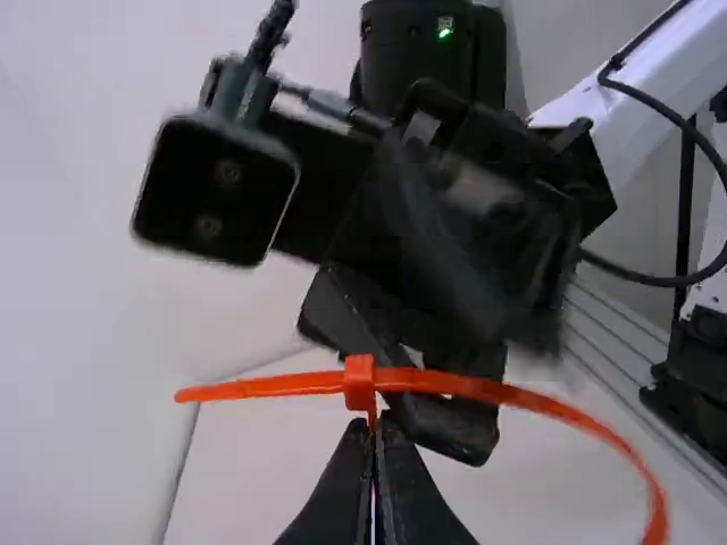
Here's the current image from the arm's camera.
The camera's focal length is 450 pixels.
Operator: What is the depth value of the spot at pixel 551,172?
Robot: 14.0 cm
Operator: depth of the spot at pixel 182,464
Robot: 77.3 cm
Operator: Distance between the spot at pixel 151,209 and the spot at pixel 376,120 please
Robot: 9.3 cm
